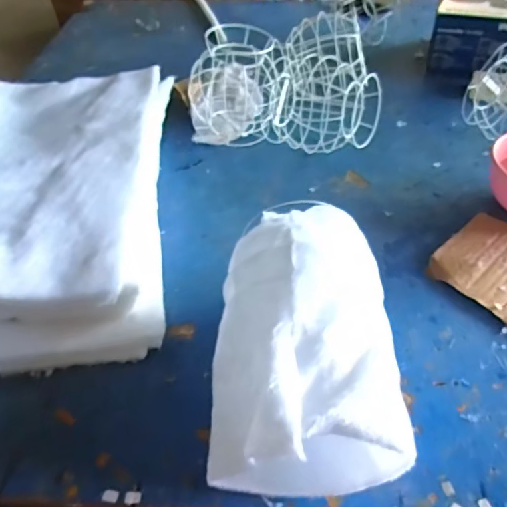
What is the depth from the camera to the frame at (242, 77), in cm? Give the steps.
Edge pixels: (234, 23), (234, 147)
Real span across the line of sight ~ 19.6 cm
Span in pixels = 147 - 23 = 124 px
Focal length ~ 470 px
Depth = focal length * real span / span in pixels = 470 * 19.6 / 124 = 74.3 cm
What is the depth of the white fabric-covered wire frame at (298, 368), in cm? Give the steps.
Edge pixels: (311, 201), (311, 497)
Real span across the line of sight ~ 25.7 cm
Span in pixels = 497 - 201 = 296 px
Depth = focal length * real span / span in pixels = 470 * 25.7 / 296 = 40.8 cm
